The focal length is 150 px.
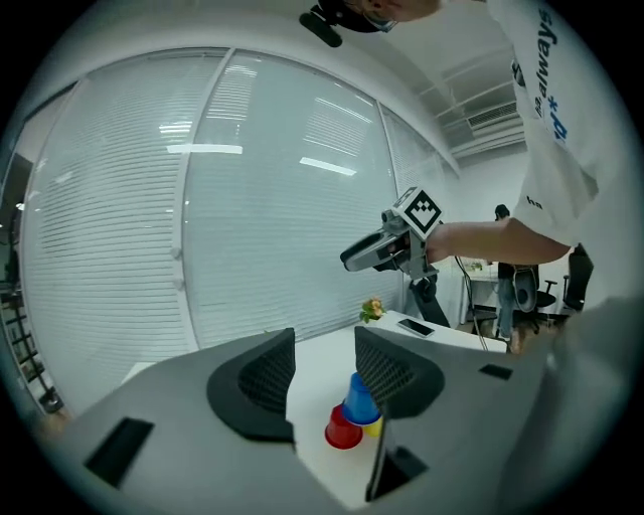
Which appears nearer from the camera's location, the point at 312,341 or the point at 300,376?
the point at 300,376

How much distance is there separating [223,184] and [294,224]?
289mm

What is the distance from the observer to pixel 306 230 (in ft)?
1.904

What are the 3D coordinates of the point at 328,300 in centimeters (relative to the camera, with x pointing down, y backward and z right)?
(19.3, -62.4, 2.5)

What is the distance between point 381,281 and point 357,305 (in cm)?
20.1

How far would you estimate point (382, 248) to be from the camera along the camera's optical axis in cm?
25.6

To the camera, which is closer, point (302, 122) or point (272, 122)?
point (272, 122)

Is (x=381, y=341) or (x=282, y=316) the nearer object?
(x=381, y=341)

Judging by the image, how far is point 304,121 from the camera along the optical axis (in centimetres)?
57.7

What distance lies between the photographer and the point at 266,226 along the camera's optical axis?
50.8 cm

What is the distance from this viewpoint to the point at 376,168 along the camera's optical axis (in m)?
0.793

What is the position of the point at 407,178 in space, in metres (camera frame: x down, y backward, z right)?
(-0.555, -0.951, 0.613)

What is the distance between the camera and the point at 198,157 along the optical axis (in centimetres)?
38.5

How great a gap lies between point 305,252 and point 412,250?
400 millimetres

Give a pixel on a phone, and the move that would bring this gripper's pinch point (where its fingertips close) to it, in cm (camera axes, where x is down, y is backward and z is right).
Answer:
(415, 327), offset (26.6, -45.7, 39.7)

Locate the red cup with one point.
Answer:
(344,427)

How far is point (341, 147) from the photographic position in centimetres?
67.3

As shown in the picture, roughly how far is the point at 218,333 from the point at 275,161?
65.9 cm

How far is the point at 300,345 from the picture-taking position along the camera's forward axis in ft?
1.764
